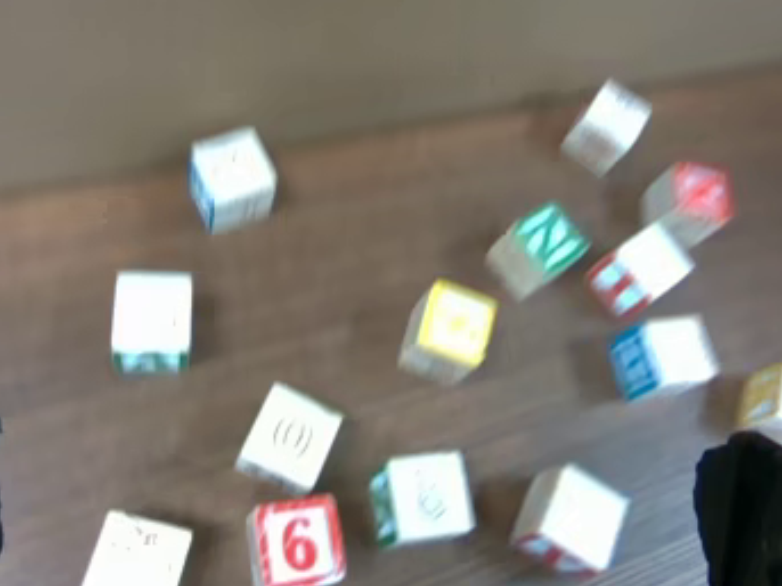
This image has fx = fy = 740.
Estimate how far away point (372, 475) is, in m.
0.31
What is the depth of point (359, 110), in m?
0.38
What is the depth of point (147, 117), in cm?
32.1
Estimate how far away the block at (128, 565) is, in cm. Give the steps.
Physical size: about 3.0 cm
Edges: (94, 556), (179, 580)
Size in pixels = sqrt((179 - 94)^2 + (580 - 556)^2) = 88 px
Depth = focal length * physical size / size in pixels = 740 * 3.0 / 88 = 25.2 cm
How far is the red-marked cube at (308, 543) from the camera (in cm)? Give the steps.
Physical size: about 3.2 cm
Edges: (251, 552), (341, 539)
Size in pixels = sqrt((341 - 251)^2 + (552 - 539)^2) = 91 px
Depth = focal length * physical size / size in pixels = 740 * 3.2 / 91 = 26.0 cm
